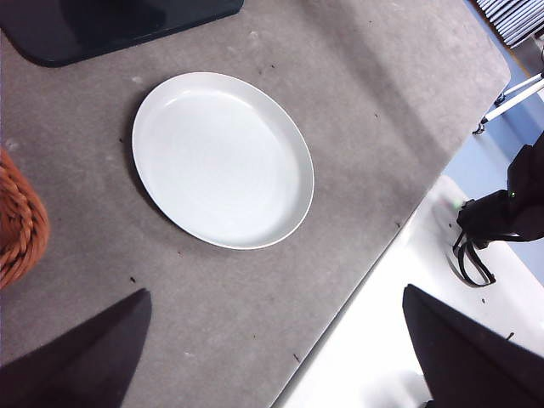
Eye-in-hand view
gripper tip distance to the plate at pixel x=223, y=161 = 27 centimetres
gripper tip distance to the wicker basket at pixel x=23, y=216 = 18 centimetres
